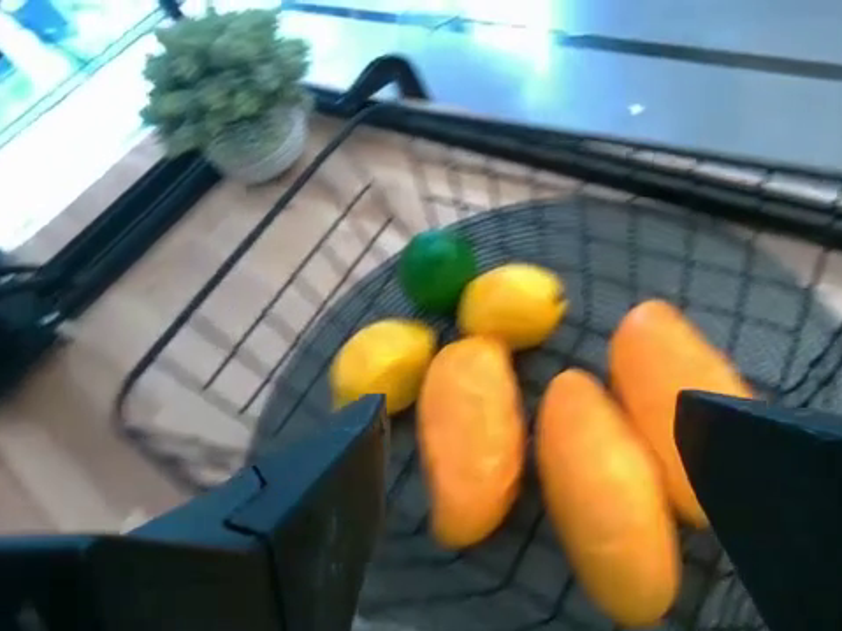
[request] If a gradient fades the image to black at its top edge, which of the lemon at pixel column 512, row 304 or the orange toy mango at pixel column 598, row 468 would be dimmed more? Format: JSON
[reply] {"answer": "the lemon"}
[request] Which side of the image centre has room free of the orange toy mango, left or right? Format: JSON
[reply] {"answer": "left"}
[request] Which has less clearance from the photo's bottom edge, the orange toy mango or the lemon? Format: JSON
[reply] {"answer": "the orange toy mango"}
